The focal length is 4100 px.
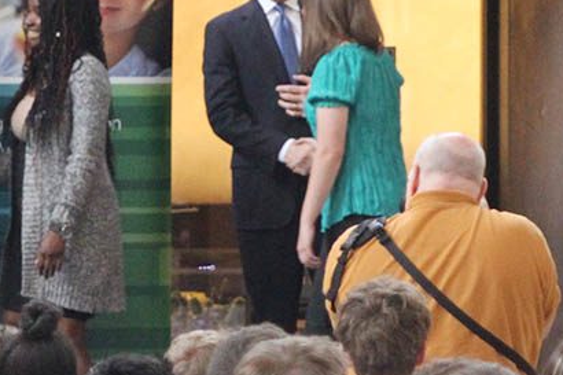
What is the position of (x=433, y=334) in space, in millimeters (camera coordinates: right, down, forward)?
(437, 423, 11809)

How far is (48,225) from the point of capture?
14.3m

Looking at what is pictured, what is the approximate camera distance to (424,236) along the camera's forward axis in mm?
11922

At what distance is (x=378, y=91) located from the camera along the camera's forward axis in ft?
46.9

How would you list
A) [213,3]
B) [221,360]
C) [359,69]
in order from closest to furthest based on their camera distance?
[221,360] → [359,69] → [213,3]

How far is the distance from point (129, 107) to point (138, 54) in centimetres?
20

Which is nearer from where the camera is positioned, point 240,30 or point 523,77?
point 240,30

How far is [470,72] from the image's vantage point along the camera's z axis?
19837 millimetres

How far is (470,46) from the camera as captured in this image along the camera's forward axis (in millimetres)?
19807

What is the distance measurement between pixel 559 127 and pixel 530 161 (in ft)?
2.21

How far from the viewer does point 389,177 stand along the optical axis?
47.3 ft

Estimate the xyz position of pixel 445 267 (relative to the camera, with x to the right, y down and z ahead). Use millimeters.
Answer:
(474, 230, 11852)

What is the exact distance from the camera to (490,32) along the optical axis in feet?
65.1

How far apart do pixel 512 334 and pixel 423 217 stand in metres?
0.43

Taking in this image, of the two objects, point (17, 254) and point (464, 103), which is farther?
point (464, 103)

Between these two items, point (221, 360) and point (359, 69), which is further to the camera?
point (359, 69)

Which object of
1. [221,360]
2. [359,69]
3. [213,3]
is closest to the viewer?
[221,360]

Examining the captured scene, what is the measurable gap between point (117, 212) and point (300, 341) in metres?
7.87

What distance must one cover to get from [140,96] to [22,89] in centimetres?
47

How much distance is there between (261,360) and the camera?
6595 mm

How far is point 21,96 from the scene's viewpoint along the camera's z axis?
47.8ft

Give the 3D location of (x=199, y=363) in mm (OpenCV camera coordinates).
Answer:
(-195, 420, 9805)

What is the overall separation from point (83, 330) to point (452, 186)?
279cm
